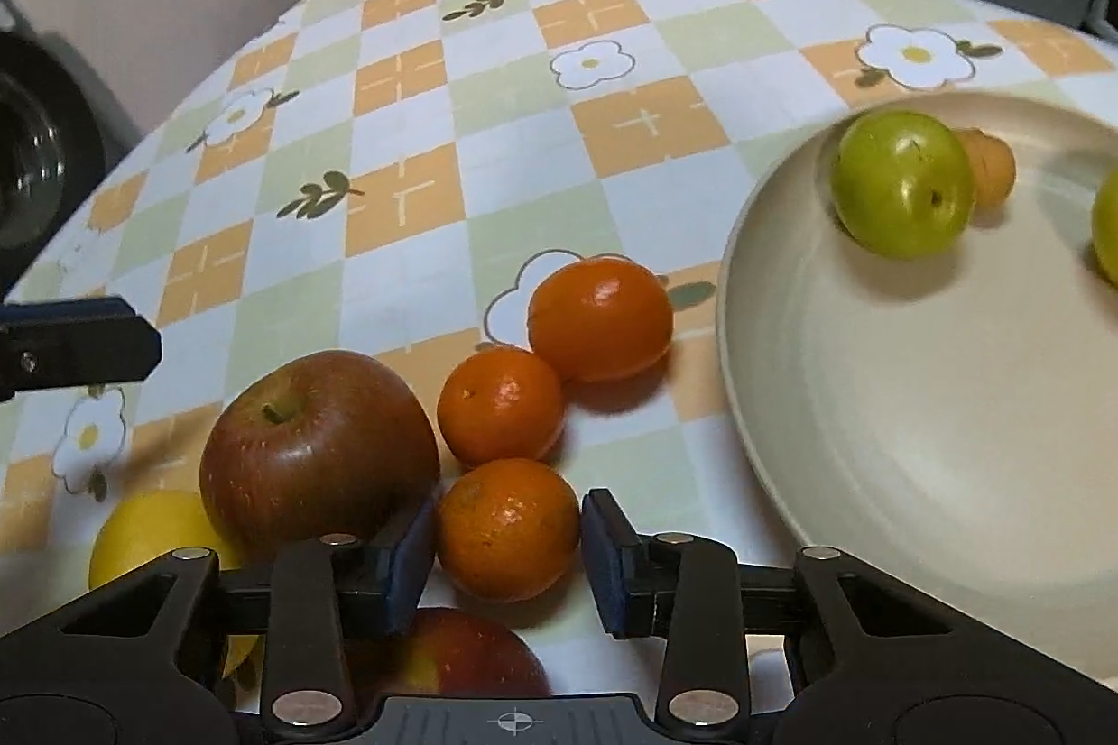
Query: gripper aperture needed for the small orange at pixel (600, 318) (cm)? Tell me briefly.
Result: I'd estimate 4.2 cm.
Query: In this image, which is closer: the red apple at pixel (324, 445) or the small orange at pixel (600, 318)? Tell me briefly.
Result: It looks like the red apple is nearer.
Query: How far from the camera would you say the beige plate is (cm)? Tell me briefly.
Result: 15.5 cm from the camera.
